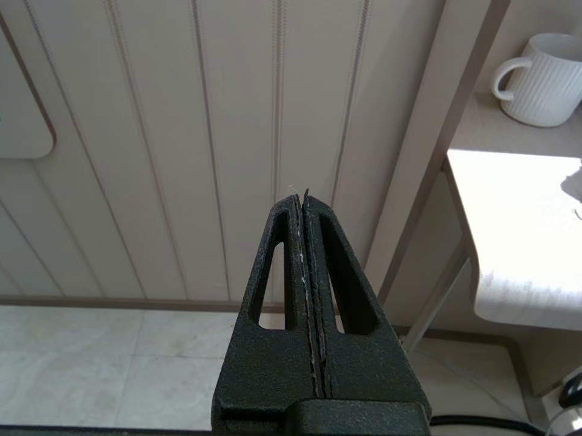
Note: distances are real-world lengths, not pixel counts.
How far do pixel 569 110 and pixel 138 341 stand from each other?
105.2cm

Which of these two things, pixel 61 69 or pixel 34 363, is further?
pixel 34 363

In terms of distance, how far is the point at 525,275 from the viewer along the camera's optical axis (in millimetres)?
397

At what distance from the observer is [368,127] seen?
2.321 ft

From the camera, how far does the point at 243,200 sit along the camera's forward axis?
838mm

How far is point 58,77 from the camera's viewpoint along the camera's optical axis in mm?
630

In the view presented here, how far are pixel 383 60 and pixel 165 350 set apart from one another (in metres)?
0.878

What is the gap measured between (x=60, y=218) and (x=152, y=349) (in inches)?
16.69

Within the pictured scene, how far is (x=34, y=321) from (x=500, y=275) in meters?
1.190

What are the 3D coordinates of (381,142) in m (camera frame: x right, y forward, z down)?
(0.164, 0.729, -0.137)

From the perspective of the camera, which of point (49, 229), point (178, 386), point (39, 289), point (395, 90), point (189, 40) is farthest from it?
point (39, 289)

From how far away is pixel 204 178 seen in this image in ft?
2.595

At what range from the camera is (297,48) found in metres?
0.604

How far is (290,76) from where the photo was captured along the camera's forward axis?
0.635 metres

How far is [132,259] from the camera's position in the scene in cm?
98.1

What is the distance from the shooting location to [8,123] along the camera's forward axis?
0.676m

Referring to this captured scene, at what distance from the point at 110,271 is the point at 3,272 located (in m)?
0.300

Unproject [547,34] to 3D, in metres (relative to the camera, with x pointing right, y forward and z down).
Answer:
(0.339, 0.551, -0.244)

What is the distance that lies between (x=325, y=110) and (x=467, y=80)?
0.278 m

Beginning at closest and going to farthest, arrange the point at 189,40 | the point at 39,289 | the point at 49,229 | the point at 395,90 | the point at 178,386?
the point at 189,40 → the point at 395,90 → the point at 49,229 → the point at 178,386 → the point at 39,289

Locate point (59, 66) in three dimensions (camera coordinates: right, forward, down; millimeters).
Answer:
(-368, 616, -241)

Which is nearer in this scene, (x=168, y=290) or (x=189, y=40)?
(x=189, y=40)

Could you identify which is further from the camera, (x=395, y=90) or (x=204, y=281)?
(x=204, y=281)
